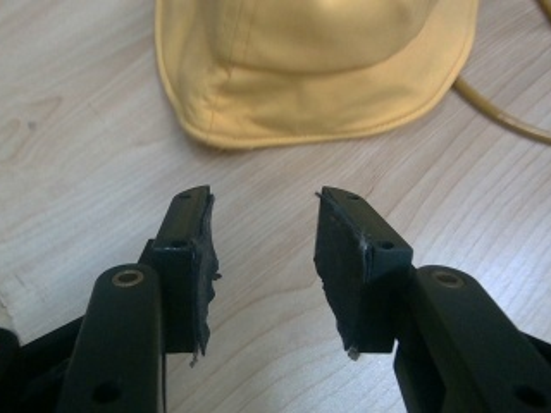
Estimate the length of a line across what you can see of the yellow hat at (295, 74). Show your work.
Real span ≈ 16.0 cm
Edge pixels: (160, 74), (457, 74)
Span in pixels = 457 − 160 = 297 px
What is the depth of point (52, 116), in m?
0.203
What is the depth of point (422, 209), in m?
0.186
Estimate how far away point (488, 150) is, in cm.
19.6
